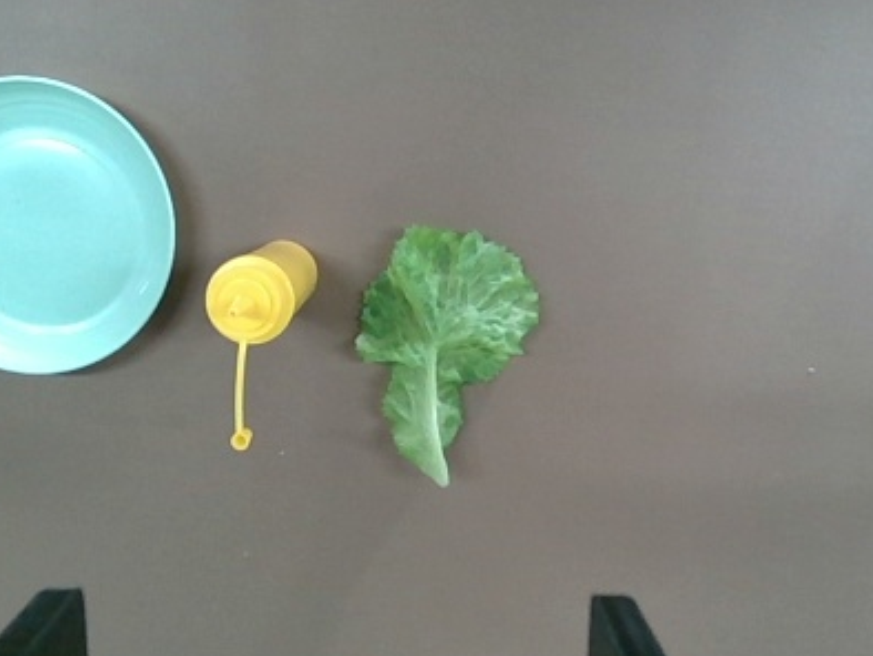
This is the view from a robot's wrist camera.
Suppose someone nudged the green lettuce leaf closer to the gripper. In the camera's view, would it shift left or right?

left

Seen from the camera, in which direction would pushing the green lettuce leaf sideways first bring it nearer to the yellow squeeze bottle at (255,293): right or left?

left

